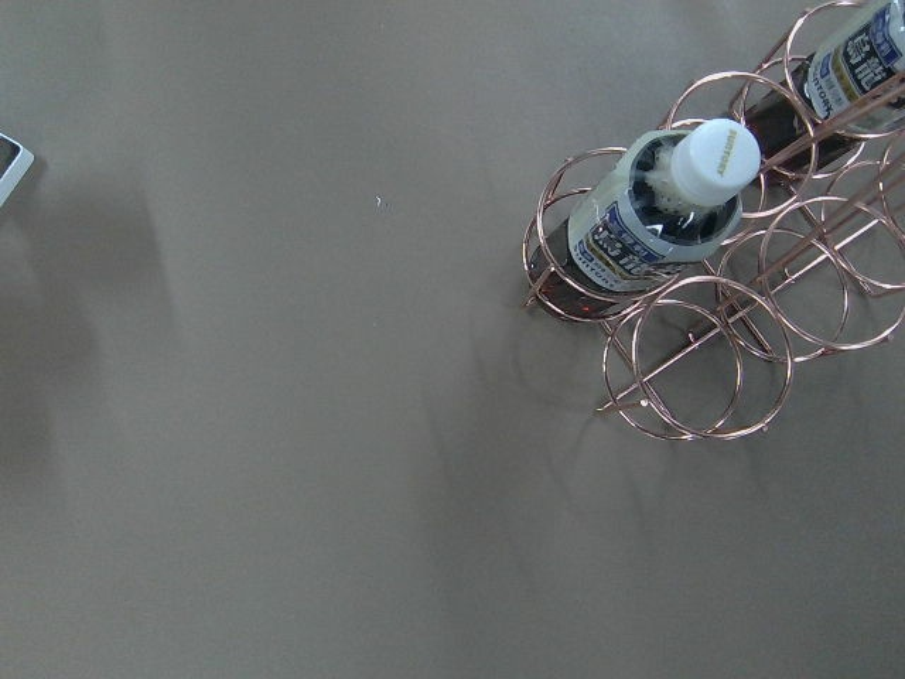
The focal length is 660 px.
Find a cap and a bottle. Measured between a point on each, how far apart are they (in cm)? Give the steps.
Cap: pixel (714, 161), depth: about 25.7 cm
Bottle: pixel (668, 205), depth: about 28.2 cm
Offset across the image: about 1.5 cm
Depth offset = 28.2 - 25.7 = 2.5 cm
Distance = sqrt(offset across the image^2 + depth offset^2) = sqrt(1.5^2 + 2.5^2) = 2.9 cm
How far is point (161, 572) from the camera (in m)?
0.42
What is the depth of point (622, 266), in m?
0.32
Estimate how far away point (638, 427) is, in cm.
46.4
